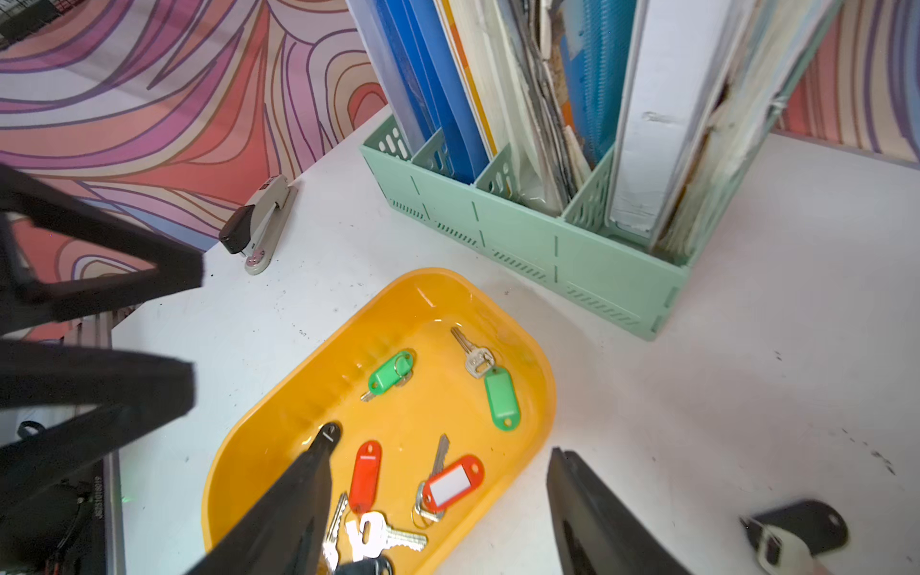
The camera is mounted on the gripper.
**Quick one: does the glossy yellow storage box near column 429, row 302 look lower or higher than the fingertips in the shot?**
The glossy yellow storage box near column 429, row 302 is higher in the shot.

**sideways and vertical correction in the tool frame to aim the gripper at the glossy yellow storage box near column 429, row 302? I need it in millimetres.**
Move 17 mm to the left and 67 mm down.

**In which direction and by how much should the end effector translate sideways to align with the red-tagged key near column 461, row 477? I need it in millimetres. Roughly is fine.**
From here, 12 mm to the right.

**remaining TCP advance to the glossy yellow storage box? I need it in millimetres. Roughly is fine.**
216 mm forward.

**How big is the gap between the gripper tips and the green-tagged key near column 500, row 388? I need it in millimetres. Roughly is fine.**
roughly 181 mm

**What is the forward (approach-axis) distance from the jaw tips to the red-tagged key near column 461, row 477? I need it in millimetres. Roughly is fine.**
95 mm forward.

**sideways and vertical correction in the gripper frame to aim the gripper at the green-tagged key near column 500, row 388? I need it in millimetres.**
To line the gripper up with the green-tagged key near column 500, row 388 in its own frame, it should move 44 mm to the right and 102 mm down.

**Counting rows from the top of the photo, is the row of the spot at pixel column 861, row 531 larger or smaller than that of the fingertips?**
The row number is larger for the spot at pixel column 861, row 531.

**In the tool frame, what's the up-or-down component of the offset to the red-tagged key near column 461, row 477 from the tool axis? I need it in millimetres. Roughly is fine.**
Jog 141 mm down.

